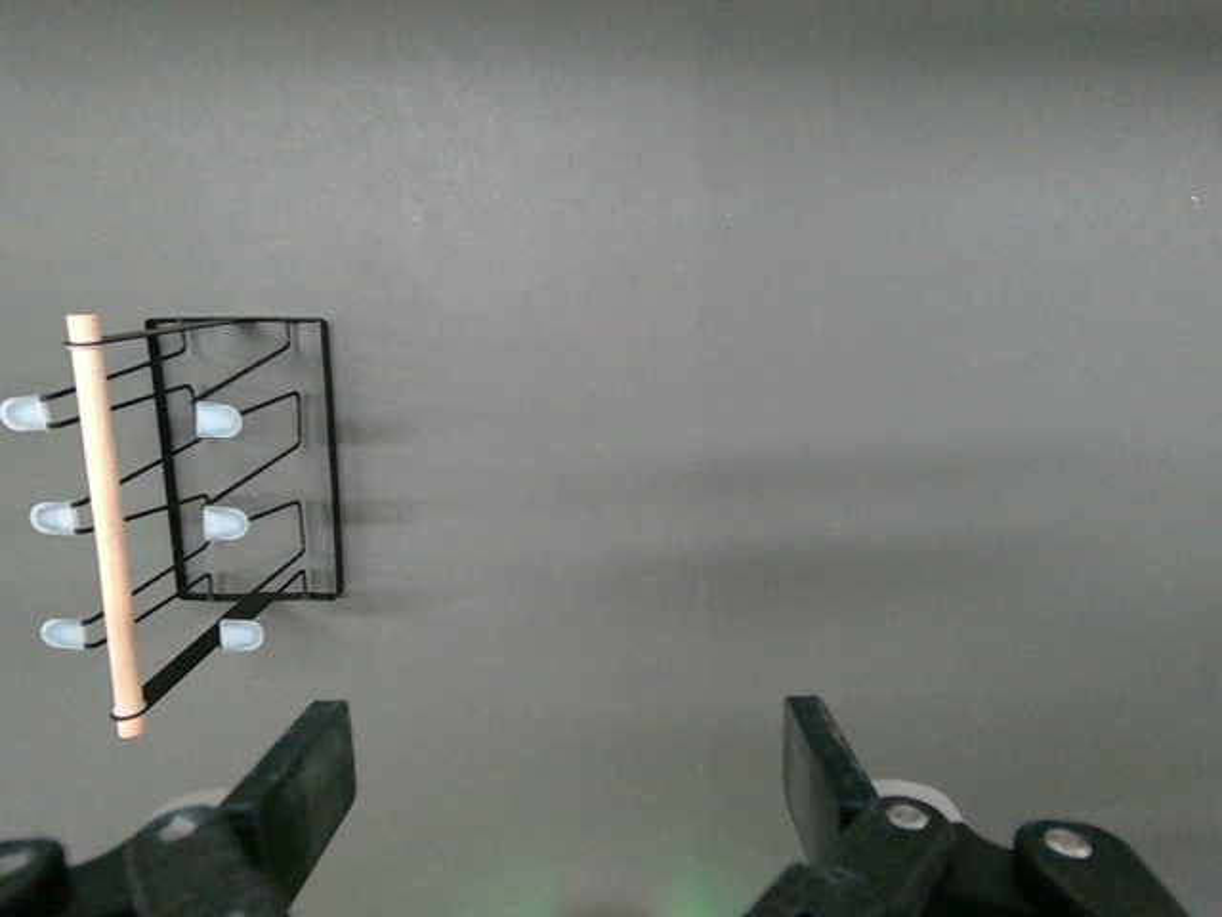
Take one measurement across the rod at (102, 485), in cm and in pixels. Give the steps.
Physical size ≈ 24.2 cm
Edge pixels: (81, 316), (133, 735)
Apparent size = √((133 − 81)² + (735 − 316)²) = 422 px
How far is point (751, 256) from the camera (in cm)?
54.9
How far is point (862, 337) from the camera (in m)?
0.564
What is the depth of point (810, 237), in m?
0.547
